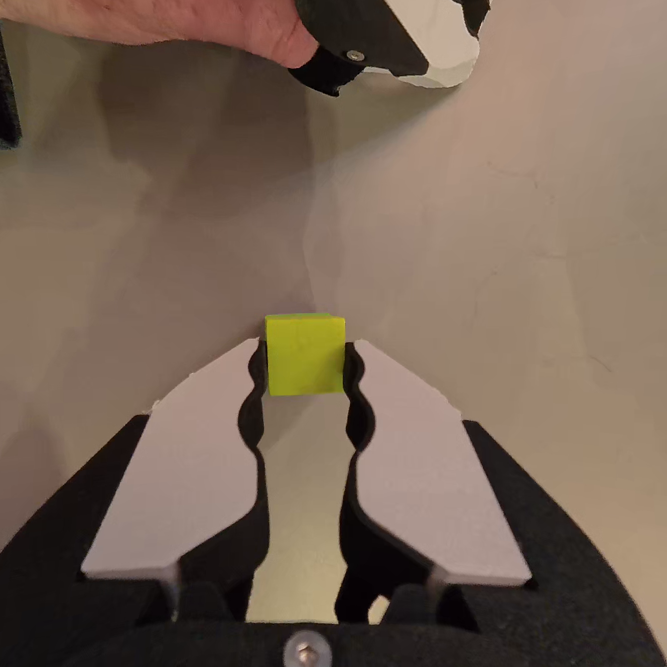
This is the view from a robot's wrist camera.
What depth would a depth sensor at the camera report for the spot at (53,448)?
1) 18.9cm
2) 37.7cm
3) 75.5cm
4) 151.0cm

1

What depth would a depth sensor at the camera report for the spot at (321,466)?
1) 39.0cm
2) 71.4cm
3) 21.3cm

3

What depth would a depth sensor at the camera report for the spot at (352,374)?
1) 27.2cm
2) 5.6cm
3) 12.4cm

3

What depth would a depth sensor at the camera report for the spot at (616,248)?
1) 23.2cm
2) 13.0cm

1

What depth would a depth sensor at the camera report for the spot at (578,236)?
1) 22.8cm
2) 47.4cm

1

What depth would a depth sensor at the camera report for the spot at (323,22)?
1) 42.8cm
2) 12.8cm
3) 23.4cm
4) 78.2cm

2

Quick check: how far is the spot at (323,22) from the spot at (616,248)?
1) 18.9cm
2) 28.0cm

1

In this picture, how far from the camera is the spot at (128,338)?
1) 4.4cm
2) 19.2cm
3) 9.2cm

2

